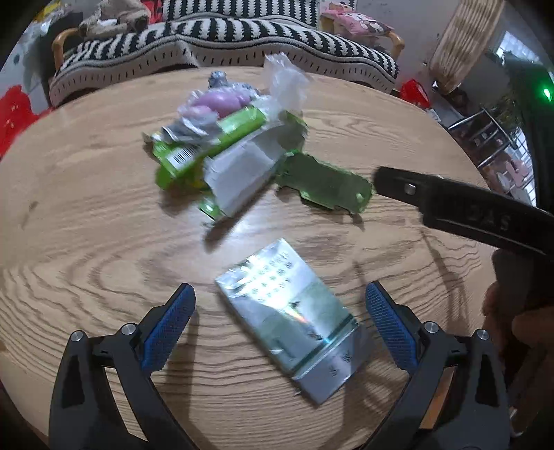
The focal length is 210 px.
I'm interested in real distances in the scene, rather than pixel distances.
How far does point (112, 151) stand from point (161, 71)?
64.3 cm

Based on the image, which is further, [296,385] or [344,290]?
[344,290]

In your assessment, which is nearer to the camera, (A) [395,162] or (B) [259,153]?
(B) [259,153]

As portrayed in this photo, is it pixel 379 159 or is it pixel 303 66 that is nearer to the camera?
pixel 379 159

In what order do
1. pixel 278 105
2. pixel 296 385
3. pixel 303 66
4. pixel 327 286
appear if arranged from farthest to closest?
pixel 303 66 → pixel 278 105 → pixel 327 286 → pixel 296 385

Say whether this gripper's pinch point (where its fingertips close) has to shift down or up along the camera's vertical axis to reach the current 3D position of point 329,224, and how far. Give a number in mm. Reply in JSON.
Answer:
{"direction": "up", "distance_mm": 35}

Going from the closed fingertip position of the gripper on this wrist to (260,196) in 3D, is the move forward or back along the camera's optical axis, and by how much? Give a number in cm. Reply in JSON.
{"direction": "forward", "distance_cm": 4.2}

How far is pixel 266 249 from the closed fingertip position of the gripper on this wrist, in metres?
0.02

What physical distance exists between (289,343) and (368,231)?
119 millimetres

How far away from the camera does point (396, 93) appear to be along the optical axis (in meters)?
1.65

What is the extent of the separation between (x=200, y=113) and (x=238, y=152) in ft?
0.19

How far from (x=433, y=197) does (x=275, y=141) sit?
0.13 m

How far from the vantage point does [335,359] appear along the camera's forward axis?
0.351ft

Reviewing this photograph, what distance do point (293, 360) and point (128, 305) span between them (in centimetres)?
11.0

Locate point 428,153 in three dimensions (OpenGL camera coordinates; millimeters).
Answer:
(274, 128, -299)

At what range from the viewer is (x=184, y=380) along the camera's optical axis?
9.3 centimetres

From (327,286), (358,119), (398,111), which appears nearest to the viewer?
(327,286)

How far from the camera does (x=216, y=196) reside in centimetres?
13.0

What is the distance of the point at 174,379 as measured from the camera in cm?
9.2

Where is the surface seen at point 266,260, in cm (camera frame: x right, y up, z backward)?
(-0.7, -2.2, -13.2)

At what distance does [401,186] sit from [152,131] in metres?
0.24

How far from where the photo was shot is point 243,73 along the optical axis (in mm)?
302

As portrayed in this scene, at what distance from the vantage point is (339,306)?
0.409 feet

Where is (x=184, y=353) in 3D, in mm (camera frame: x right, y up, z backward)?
(-57, -78, -103)

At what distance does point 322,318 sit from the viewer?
11.9cm

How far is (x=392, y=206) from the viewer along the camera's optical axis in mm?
200

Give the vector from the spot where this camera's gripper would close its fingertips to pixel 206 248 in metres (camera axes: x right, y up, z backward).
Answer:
(-0.049, 0.018, -0.010)
